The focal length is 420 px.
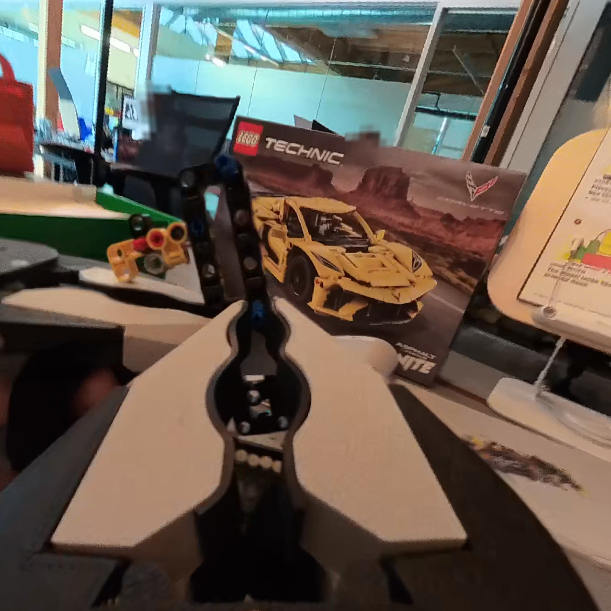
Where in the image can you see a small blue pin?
(257,311)

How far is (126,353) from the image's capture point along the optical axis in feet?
0.42

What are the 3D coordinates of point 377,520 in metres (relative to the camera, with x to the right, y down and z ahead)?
(0.011, 0.035, 0.065)

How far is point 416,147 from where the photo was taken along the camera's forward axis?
4.62 meters

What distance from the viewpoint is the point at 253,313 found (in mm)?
140

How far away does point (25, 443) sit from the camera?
128 millimetres

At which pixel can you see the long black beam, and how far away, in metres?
(246, 243), 0.148 metres

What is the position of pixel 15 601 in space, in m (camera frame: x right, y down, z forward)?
(-0.039, 0.040, 0.048)

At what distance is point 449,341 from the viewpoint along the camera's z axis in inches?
20.94

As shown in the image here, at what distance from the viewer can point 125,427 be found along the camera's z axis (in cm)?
7.8

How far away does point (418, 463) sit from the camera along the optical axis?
77mm

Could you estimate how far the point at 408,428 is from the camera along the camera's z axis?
84mm
